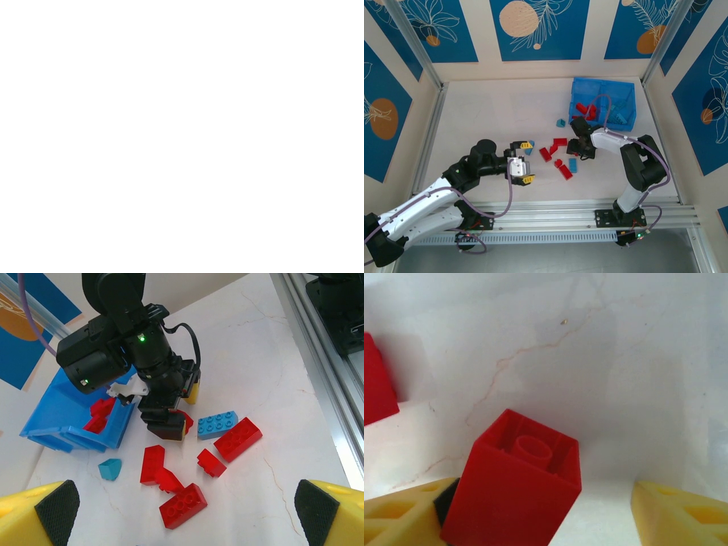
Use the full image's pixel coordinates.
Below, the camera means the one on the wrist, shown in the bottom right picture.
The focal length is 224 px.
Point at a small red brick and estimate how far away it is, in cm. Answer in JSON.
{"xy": [515, 491], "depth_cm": 6.2}
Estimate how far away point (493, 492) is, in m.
0.062
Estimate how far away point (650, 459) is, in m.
0.087
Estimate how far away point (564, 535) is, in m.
0.102
